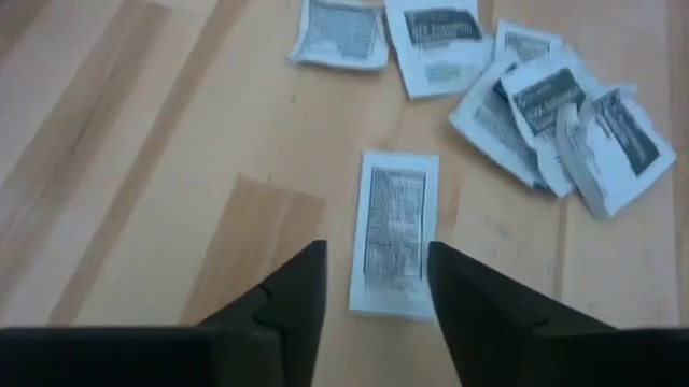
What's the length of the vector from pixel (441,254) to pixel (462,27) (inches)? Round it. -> About 5 in.
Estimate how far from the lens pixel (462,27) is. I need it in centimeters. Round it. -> Pixel (462,27) sits about 17 cm away.
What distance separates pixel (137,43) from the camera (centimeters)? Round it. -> The depth is 16 cm.
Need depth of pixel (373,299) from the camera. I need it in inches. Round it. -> Roughly 5 in from the viewpoint.
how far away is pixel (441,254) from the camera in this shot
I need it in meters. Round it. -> Approximately 0.09 m.
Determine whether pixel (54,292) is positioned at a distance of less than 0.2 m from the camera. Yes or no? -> yes
